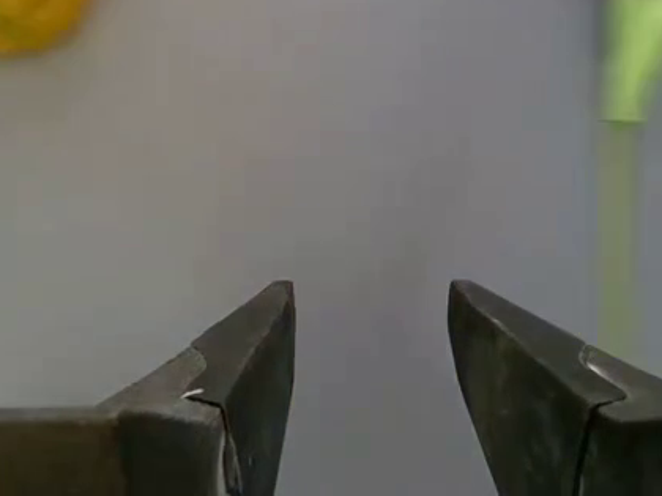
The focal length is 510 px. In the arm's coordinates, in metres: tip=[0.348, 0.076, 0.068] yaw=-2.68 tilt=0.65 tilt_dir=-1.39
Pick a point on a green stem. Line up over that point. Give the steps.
Green stem: at (620, 229)
Spot straight below the gripper: (313, 327)
Gap right in the image ≈ 0.131 m
Gap up in the image ≈ 0.041 m
Image right, in the arm's axes = (cos(yaw), sin(yaw)) = (cos(-2.68), sin(-2.68)) = (-0.895, -0.445)
Image up, in the arm's axes = (-sin(yaw), cos(yaw)) = (0.445, -0.895)
Move = gap right × image right + gap up × image up = 0.131 × (-0.895, -0.445) + 0.041 × (0.445, -0.895) = (-0.099, -0.095) m
Goal = tip + move = (0.348, 0.076) + (-0.099, -0.095) = (0.249, -0.019) m
Distance to move = √((-0.099)² + (-0.095)²) = 0.137 m
Lined up before the move (within 0.02 m)? 0.137 ≥ 0.02, so no
